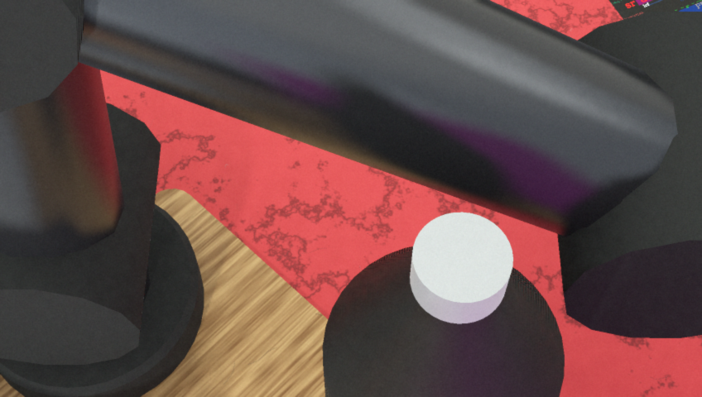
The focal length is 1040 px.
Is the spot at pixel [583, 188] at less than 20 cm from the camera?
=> no
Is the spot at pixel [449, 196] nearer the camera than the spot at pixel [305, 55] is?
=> no
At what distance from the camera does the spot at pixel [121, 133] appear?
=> around 54.1 cm
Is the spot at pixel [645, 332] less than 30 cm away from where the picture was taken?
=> no
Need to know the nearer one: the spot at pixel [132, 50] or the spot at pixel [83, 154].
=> the spot at pixel [132, 50]
